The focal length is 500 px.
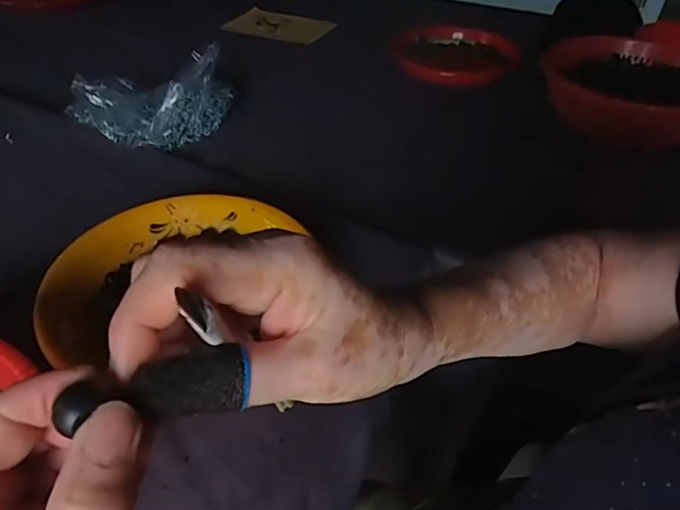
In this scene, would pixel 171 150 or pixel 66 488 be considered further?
pixel 171 150

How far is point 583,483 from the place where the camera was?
0.855ft

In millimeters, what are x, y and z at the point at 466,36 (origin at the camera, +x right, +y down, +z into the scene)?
(256, -440, 1005)

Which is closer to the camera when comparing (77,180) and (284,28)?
(77,180)

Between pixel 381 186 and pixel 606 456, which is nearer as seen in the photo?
pixel 606 456

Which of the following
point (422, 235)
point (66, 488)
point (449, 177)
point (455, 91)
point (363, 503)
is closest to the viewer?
point (66, 488)

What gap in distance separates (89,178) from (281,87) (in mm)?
426

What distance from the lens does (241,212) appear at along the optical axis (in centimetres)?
52.8

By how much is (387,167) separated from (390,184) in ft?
0.155

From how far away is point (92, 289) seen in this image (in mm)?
452

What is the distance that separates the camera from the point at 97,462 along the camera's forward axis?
13.1 cm

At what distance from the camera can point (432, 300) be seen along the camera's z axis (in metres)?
0.233

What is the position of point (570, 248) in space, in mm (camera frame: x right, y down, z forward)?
(148, -4, 320)

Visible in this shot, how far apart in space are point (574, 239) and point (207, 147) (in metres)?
0.536

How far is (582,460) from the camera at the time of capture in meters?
0.271

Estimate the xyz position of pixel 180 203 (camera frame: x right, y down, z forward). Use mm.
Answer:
(-167, -54, 524)

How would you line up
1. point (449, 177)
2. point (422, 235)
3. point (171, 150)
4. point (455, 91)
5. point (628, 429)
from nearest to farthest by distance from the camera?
point (628, 429), point (171, 150), point (455, 91), point (449, 177), point (422, 235)

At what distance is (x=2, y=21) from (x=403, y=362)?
1.283 meters

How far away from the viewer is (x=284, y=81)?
0.912 m

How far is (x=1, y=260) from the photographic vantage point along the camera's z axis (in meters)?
0.521

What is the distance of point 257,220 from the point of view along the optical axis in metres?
0.533

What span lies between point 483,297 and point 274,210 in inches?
12.35

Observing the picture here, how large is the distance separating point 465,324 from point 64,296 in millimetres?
350
